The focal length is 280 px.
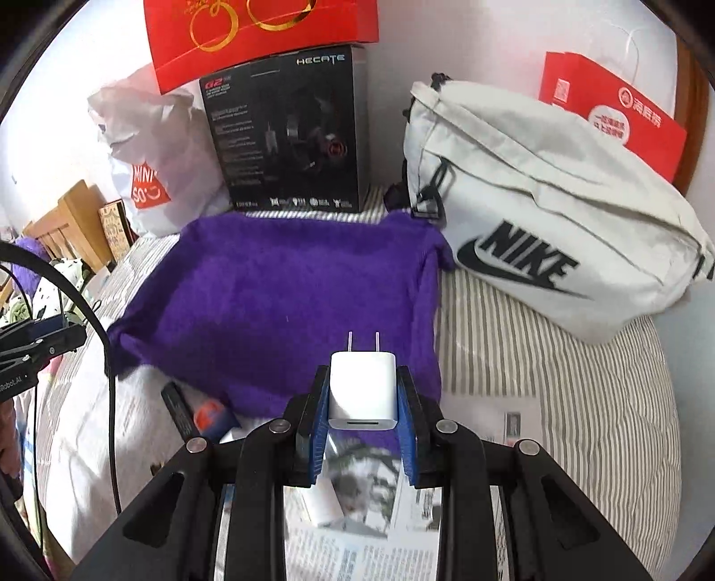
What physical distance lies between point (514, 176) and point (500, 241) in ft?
0.212

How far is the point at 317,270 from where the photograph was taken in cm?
30.1

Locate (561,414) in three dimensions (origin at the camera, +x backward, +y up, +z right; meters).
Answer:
(-0.188, -0.100, 0.181)

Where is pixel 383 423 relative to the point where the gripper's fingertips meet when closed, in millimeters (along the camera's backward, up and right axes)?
(29, -10, 7)

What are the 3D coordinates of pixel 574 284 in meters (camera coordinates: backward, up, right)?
(-0.196, 0.017, 0.191)

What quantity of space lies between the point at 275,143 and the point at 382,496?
397 mm

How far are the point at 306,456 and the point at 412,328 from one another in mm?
181

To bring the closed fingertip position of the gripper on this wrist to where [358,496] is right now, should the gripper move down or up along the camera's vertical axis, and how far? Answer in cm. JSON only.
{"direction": "down", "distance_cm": 10.4}

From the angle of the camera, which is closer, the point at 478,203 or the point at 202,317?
the point at 478,203

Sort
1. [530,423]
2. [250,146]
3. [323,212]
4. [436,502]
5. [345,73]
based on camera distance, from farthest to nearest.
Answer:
[323,212] > [250,146] > [345,73] > [530,423] > [436,502]

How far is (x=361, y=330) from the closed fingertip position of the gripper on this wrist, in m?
0.122

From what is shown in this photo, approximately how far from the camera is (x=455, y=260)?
28.6 cm

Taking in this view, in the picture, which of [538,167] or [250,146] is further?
[250,146]

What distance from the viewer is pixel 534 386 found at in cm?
20.9

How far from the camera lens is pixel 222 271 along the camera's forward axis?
1.014ft

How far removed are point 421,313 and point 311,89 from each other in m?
0.276

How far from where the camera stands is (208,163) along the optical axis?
32.6 cm

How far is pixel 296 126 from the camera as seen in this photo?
28.0 cm

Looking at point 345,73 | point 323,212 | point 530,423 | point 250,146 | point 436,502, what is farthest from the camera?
point 323,212

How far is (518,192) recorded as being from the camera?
20.4cm

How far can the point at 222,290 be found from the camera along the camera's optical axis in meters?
0.291

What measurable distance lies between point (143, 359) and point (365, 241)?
28.3 cm

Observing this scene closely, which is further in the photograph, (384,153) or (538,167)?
(384,153)

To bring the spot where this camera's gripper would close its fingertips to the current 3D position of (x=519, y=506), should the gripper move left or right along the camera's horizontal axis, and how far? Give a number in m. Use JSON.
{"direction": "right", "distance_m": 0.037}

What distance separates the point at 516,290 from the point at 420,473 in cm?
24.5

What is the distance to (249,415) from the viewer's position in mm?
200

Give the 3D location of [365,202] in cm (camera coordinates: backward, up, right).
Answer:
(-39.9, 15.5, 0.3)
